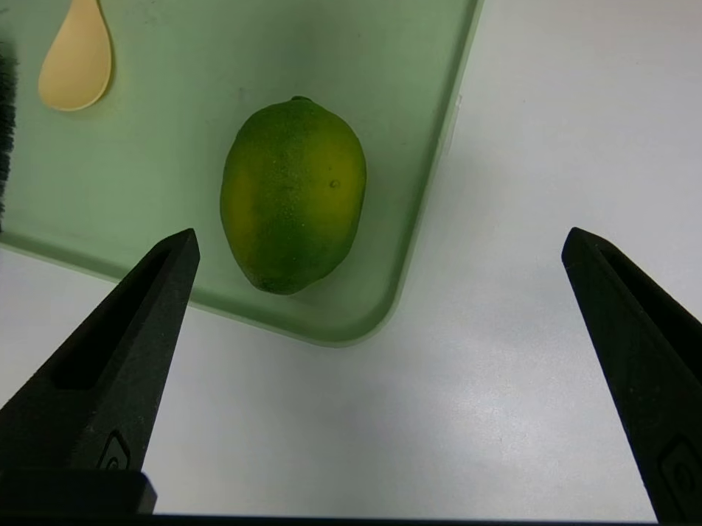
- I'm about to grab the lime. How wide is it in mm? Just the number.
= 58
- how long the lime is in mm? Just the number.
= 82
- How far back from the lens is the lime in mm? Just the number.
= 185
